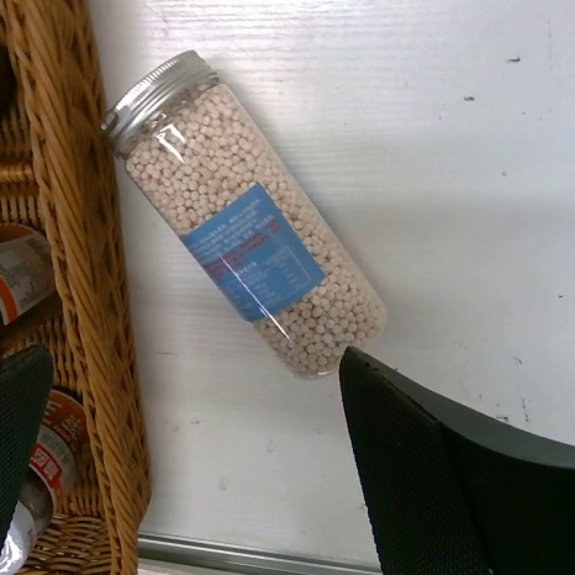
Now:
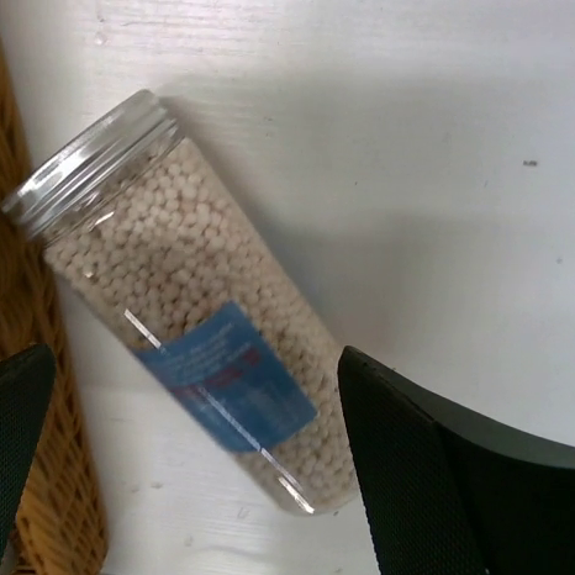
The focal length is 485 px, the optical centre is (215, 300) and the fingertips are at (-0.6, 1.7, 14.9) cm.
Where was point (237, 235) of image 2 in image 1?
[260, 145]
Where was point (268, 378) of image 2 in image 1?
[287, 244]
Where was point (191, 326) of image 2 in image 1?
[229, 204]
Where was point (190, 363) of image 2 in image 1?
[230, 231]
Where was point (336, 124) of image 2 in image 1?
[326, 80]
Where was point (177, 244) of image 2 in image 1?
[219, 151]
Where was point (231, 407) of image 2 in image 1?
[259, 270]
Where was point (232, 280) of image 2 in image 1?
[258, 173]
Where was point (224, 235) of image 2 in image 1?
[252, 143]
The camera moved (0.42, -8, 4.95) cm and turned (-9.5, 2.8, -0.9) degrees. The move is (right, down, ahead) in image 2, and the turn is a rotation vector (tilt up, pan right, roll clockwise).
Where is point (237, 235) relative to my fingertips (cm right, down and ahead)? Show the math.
In image 1: (260, 145)
Lens distortion: small
Corrected for the turn = (260, 145) rotated by (9.5, -2.8, 0.9) degrees = (242, 52)
Parallax in y = 52 − 235 = -183 px
Pixels from centre = 52 − 300 = -248 px
Depth = (focal length × move down − pixels from centre × move ahead) / parallax = (485 × (-8) − (-248) × 4.95) / (-183) = (-3880 − (-1227.6)) / (-183) = -2652.4 / (-183) = 14.5 cm
Right of the camera = (x − centre x) × depth / focal length = (237 − 215) × 14.5 / 485 = 0.7 cm
Down from the camera = (y − centre y) × depth / focal length = (235 − 300) × 14.5 / 485 = -1.9 cm
Offset = (right, down, depth) − fingertips = (0.7, -1.9, 14.5) − (-0.6, 1.7, 14.9) = (1.3, -3.6, -0.4) cm
Between the fingers? no
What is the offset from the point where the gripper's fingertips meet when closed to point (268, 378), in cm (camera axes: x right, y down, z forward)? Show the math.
In image 1: (287, 244)
Lens distortion: small
Corrected for the turn = (287, 244) rotated by (9.5, -2.8, 0.9) degrees = (266, 162)
Parallax in y = 162 − 378 = -216 px
Pixels from centre = 162 − 300 = -138 px
Depth = (focal length × move down − pixels from centre × move ahead) / parallax = (485 × (-8) − (-138) × 4.95) / (-216) = (-3880 − (-683.1)) / (-216) = -3196.9 / (-216) = 14.8 cm
Right of the camera = (x − centre x) × depth / focal length = (268 − 215) × 14.8 / 485 = 1.6 cm
Down from the camera = (y − centre y) × depth / focal length = (378 − 300) × 14.8 / 485 = 2.4 cm
Offset = (right, down, depth) − fingertips = (1.6, 2.4, 14.8) − (-0.6, 1.7, 14.9) = (2.2, 0.7, -0.1) cm
Between the fingers? maybe
